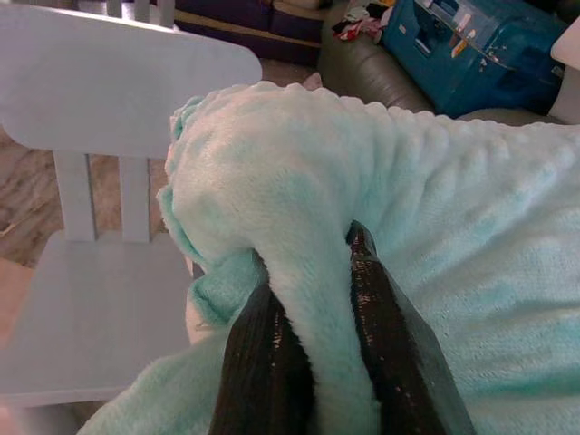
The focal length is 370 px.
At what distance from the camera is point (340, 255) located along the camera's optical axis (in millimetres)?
71

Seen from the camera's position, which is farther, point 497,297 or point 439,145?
point 439,145

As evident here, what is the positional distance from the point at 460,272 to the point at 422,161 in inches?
1.59

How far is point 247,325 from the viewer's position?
66mm

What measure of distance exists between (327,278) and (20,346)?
0.55 meters

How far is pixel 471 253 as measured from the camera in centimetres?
11.2

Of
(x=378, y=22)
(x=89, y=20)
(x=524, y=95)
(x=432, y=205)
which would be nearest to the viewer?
(x=432, y=205)

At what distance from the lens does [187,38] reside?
0.48m

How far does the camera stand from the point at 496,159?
0.13 m

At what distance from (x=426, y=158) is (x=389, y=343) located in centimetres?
8.5

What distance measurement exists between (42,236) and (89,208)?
18.27 inches

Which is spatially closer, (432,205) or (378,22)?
(432,205)

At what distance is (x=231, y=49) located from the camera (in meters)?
0.50

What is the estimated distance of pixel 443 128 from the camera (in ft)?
0.45

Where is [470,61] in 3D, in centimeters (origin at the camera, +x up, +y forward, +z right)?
(37.1, 85.3, 41.0)

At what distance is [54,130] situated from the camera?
51.6cm

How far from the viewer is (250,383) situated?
0.06 m

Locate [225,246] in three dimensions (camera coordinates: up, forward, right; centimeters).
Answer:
(-0.6, 8.8, -1.7)

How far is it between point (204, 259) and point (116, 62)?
1.599 ft

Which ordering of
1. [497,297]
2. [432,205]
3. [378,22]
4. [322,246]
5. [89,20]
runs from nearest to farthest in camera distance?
[322,246] → [497,297] → [432,205] → [89,20] → [378,22]

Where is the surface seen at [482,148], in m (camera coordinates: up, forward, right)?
(0.026, 0.135, 0.069)

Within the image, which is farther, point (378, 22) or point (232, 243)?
point (378, 22)

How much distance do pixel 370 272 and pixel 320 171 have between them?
0.03 meters
